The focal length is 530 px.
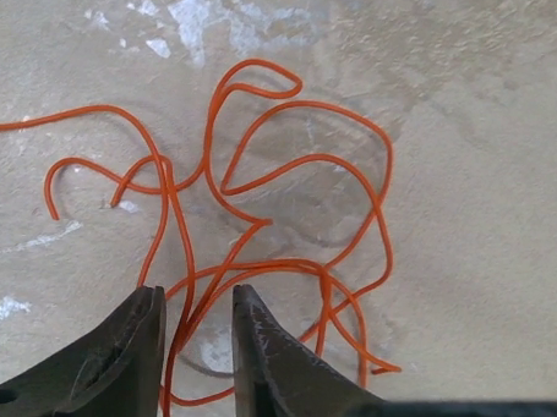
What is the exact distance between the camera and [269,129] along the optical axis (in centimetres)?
17.9

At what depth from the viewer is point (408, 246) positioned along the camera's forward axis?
0.194m

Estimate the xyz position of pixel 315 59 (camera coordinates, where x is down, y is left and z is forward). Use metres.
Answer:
(-0.051, -0.012, 0.181)

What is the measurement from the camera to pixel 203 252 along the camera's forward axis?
177 mm

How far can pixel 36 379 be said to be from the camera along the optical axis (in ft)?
0.251

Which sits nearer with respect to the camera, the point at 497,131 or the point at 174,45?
the point at 174,45

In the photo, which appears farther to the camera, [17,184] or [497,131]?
[497,131]

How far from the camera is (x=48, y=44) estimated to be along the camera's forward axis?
6.33 inches

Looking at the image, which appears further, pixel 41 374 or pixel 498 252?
pixel 498 252

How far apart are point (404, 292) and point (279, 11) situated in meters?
0.108

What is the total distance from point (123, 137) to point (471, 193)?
0.125 metres

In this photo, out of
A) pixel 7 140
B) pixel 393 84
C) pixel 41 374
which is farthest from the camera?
pixel 393 84

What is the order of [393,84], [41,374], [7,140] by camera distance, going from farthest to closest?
[393,84] > [7,140] > [41,374]

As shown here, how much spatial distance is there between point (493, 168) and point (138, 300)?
13.9 cm

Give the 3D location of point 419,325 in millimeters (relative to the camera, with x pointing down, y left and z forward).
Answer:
(43, -50, 197)

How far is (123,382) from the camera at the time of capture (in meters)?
0.083

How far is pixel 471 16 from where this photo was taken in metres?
0.193

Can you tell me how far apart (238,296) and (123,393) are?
5.3cm

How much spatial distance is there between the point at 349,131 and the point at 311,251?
0.143ft

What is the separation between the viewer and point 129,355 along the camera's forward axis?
0.090 metres

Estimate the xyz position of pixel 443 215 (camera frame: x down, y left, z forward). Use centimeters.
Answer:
(0.3, -5.9, 19.6)

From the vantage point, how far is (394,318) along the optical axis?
0.638 ft

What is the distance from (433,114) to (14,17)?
14.5 centimetres
